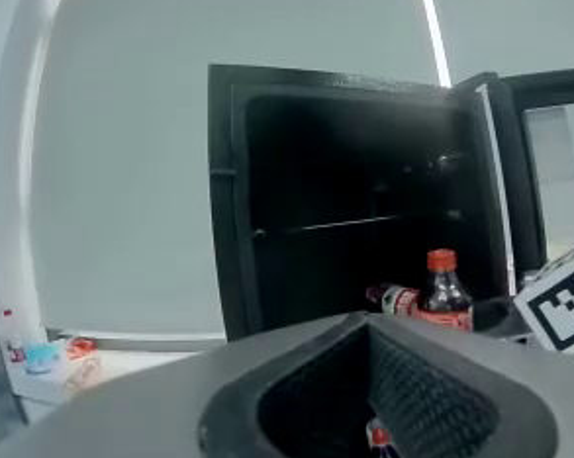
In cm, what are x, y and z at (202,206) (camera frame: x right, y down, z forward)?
(-31.4, -7.8, 112.4)

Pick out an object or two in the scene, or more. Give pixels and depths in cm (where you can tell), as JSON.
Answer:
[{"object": "fridge", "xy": [324, 210]}, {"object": "soda bottle", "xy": [445, 294], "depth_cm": 28.7}]

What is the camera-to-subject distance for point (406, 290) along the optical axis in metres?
0.523

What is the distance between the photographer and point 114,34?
43.87 inches

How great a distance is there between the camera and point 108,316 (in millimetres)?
1194

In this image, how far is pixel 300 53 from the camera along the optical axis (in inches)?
41.22

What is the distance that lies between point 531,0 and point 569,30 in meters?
0.290

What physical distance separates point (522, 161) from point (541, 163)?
0.142ft

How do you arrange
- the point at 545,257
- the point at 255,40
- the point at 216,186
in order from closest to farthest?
1. the point at 216,186
2. the point at 545,257
3. the point at 255,40

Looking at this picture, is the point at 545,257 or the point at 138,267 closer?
the point at 545,257

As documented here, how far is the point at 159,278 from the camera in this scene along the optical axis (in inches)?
45.61

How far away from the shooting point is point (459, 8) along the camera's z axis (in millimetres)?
956

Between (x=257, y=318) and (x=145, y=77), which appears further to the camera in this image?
(x=145, y=77)

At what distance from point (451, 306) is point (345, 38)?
1.139m

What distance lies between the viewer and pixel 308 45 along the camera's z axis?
104.2 cm

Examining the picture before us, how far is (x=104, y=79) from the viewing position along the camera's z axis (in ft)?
3.712

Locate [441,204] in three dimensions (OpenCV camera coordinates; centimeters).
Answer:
(25.2, -3.3, 44.2)

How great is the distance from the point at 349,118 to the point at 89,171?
3.999ft
